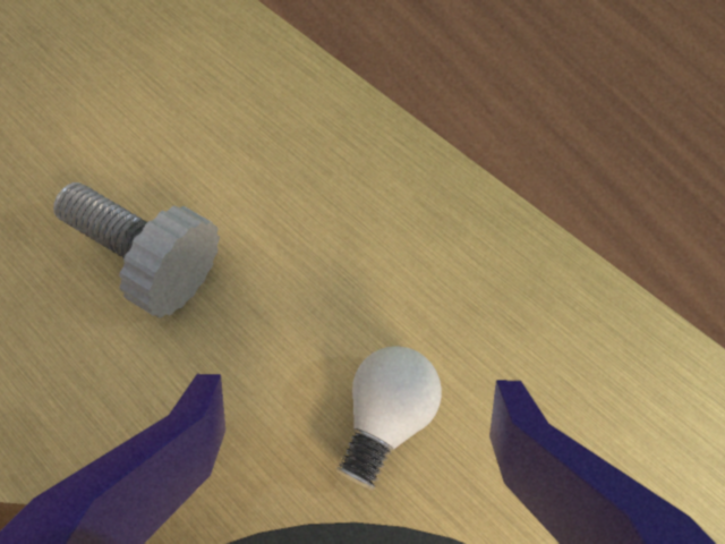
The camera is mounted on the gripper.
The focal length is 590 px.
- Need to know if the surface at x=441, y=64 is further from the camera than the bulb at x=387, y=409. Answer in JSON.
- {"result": true}
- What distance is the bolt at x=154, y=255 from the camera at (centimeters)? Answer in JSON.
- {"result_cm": 18.7}
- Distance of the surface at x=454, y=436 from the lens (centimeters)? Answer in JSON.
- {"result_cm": 20.5}
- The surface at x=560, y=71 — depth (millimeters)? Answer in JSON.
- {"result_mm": 273}
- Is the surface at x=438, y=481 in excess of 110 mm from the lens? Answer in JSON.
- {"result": true}
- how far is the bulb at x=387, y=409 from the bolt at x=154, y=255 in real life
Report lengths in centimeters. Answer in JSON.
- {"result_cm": 8.8}
